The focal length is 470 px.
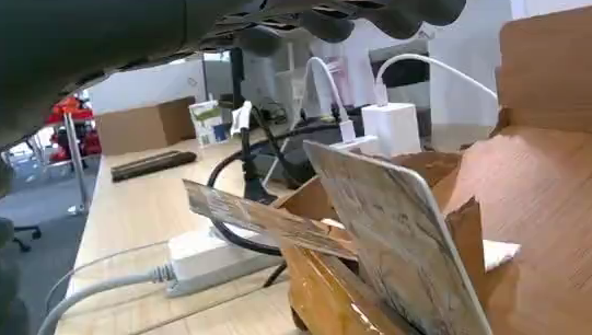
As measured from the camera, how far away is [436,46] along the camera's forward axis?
65.4 cm

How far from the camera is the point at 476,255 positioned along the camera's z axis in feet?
0.499

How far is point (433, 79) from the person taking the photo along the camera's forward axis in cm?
67.2

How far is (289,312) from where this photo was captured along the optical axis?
0.259 m

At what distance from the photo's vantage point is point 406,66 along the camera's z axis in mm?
635

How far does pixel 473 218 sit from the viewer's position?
0.149m
